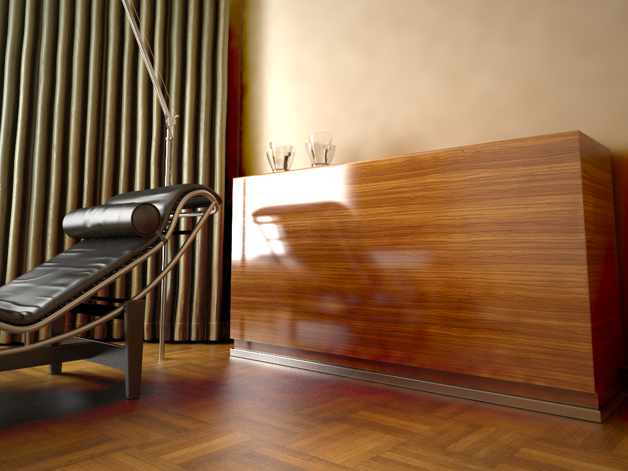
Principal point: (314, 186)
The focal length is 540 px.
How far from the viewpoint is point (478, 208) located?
6.32 ft

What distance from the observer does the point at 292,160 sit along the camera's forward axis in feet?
9.20

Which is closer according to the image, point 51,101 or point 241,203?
point 241,203

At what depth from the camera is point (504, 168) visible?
188 cm

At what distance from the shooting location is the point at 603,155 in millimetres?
1959

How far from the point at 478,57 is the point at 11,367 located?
2248mm

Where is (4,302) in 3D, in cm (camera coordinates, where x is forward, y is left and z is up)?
(191, 109, -41)

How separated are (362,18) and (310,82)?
1.52 feet

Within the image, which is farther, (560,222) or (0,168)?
(0,168)

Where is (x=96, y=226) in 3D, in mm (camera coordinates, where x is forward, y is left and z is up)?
(2161, 867, -159)

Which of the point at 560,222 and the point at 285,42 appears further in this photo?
the point at 285,42

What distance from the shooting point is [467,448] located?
4.65ft

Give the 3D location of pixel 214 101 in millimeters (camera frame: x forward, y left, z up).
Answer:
(3368, 616, 530)

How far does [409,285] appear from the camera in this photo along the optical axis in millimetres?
2077

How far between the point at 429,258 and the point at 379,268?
23cm

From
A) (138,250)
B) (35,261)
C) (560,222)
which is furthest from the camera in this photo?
(35,261)

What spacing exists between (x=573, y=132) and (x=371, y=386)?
1.17m

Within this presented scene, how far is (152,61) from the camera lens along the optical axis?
11.1 ft

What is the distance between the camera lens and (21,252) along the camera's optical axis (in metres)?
3.09

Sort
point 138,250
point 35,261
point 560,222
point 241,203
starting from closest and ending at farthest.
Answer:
point 560,222
point 138,250
point 241,203
point 35,261

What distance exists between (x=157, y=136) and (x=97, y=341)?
1.46 m

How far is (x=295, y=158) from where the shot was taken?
314 cm

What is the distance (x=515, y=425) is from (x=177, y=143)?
2.37 m
